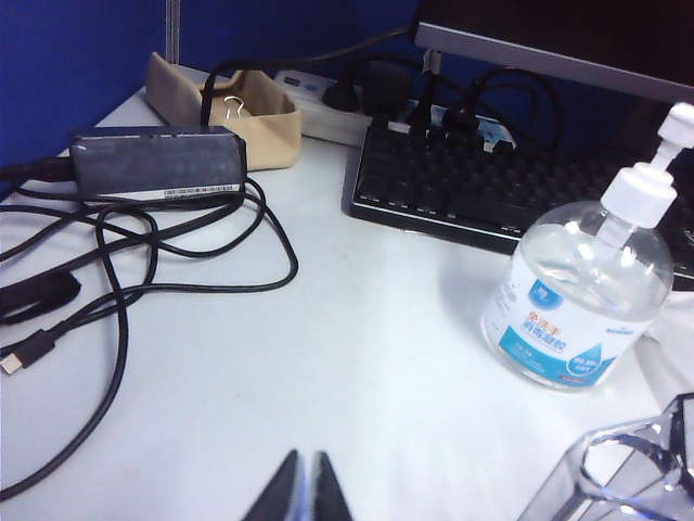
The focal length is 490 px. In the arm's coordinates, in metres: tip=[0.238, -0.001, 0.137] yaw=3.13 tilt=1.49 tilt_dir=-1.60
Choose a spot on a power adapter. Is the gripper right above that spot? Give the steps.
Power adapter: at (153, 163)
Going straight down, the gripper lands: below the image
Gap right in the image ≈ -0.120 m
Gap up in the image ≈ 0.257 m
Image right, in the arm's axes = (cos(yaw), sin(yaw)) = (cos(3.13), sin(3.13)) = (-1.000, 0.012)
Image up, in the arm's axes = (-sin(yaw), cos(yaw)) = (-0.012, -1.000)
Move = gap right × image right + gap up × image up = -0.120 × (-1.000, 0.012) + 0.257 × (-0.012, -1.000) = (0.117, -0.258) m
New position = tip + move = (0.238, -0.001) + (0.117, -0.258) = (0.355, -0.259) m
Distance to move = √(0.117² + (-0.258)²) = 0.283 m
Lined up (within 0.02 m)? 0.283 ≥ 0.02, so no
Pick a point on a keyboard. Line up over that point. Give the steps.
Keyboard: at (466, 179)
Going straight down, the gripper lands: below the image
Gap right in the image ≈ 0.115 m
Gap up in the image ≈ 0.333 m
Image right, in the arm's axes = (cos(yaw), sin(yaw)) = (cos(3.13), sin(3.13)) = (-1.000, 0.012)
Image up, in the arm's axes = (-sin(yaw), cos(yaw)) = (-0.012, -1.000)
Move = gap right × image right + gap up × image up = 0.115 × (-1.000, 0.012) + 0.333 × (-0.012, -1.000) = (-0.119, -0.332) m
New position = tip + move = (0.238, -0.001) + (-0.119, -0.332) = (0.119, -0.333) m
Distance to move = √((-0.119)² + (-0.332)²) = 0.353 m
Lined up before moving (within 0.02 m)? 0.353 ≥ 0.02, so no
